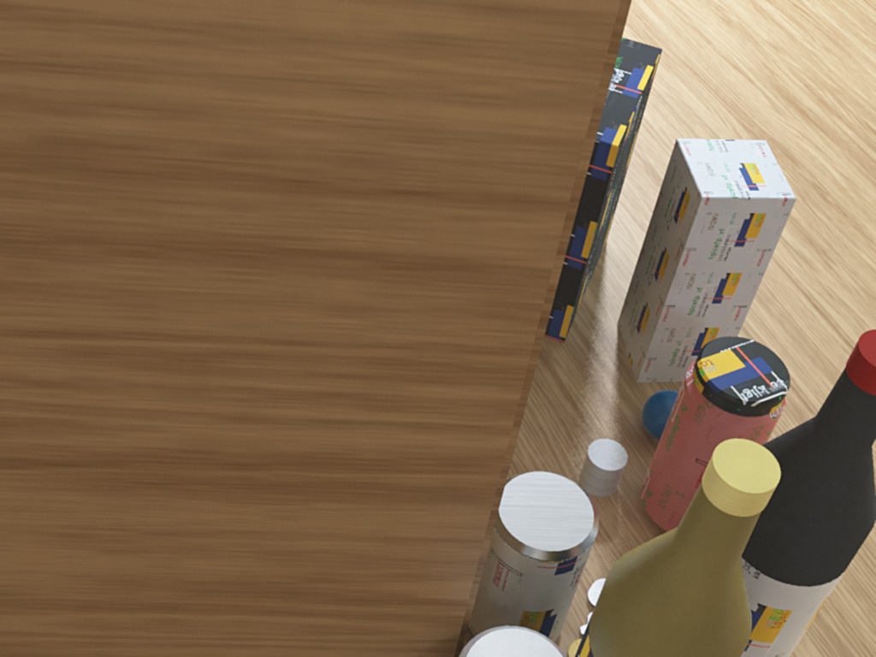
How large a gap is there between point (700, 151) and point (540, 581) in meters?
0.347

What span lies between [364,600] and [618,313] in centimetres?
46.2

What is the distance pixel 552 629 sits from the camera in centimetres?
75.2

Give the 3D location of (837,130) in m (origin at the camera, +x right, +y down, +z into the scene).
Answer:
(0.426, -0.211, 1.258)

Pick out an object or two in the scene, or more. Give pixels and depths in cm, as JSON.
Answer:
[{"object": "cylinder", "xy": [603, 467], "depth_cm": 85.3}, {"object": "box", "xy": [702, 252], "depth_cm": 86.3}]

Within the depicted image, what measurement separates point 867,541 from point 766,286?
275 mm

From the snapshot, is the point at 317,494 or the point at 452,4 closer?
the point at 452,4

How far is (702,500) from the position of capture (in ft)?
1.727

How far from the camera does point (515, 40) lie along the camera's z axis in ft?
1.274

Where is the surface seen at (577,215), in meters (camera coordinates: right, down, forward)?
(0.106, -0.086, 0.891)

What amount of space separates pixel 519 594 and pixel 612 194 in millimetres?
368

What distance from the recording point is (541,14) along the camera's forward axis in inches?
15.04

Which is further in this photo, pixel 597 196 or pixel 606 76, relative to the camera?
pixel 597 196

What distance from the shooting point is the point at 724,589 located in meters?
0.553

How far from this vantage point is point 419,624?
64.8 cm

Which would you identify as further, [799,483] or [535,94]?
[799,483]

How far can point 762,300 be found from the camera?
3.446 ft

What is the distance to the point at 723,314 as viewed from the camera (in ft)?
2.998
